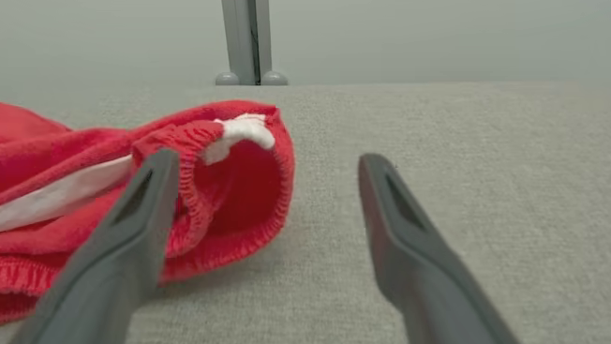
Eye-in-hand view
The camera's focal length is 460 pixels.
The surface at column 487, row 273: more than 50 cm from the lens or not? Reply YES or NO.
NO.
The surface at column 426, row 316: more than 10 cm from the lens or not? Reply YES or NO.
NO.
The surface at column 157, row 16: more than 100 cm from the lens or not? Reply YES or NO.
NO.
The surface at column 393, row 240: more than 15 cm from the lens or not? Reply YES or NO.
NO.
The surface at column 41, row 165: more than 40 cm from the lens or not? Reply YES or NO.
NO.
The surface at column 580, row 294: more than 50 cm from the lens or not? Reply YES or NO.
NO.
